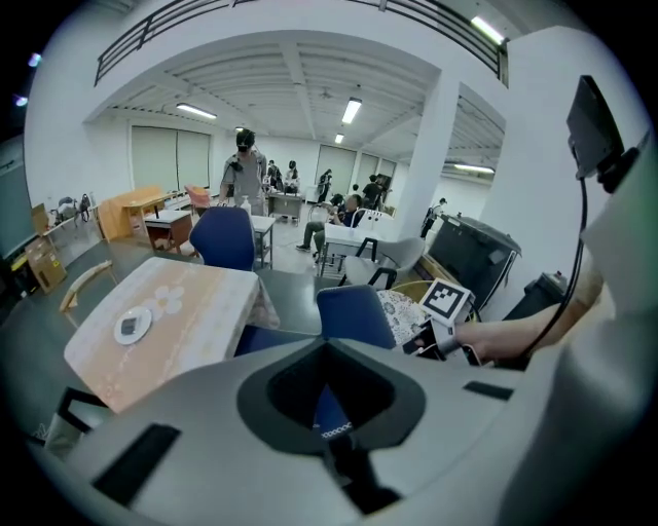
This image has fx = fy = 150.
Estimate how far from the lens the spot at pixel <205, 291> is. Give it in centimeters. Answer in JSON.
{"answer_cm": 48}
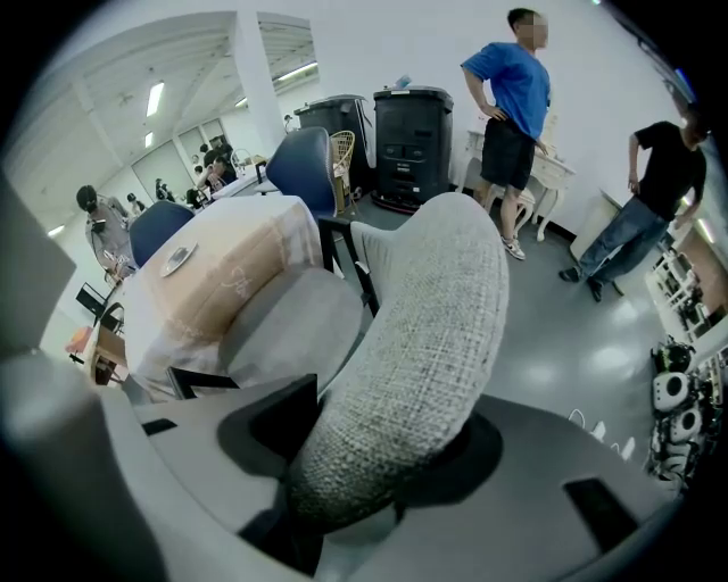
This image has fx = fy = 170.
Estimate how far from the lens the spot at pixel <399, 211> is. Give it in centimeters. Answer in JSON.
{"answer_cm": 149}
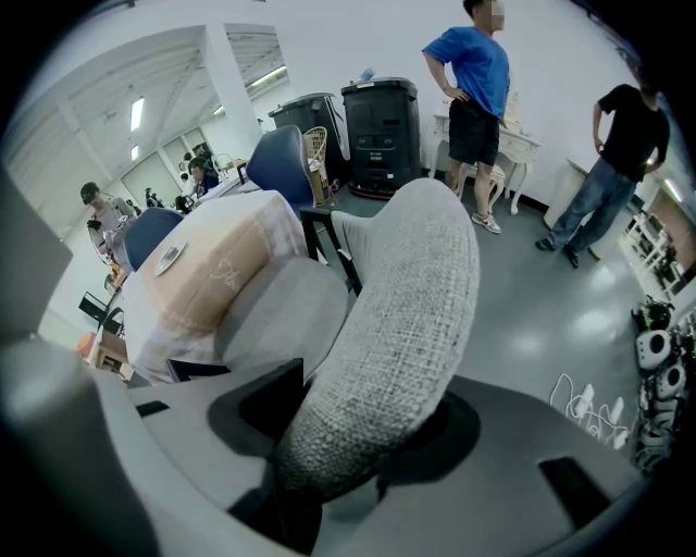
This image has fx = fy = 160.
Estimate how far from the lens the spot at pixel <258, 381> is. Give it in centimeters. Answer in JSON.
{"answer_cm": 6}
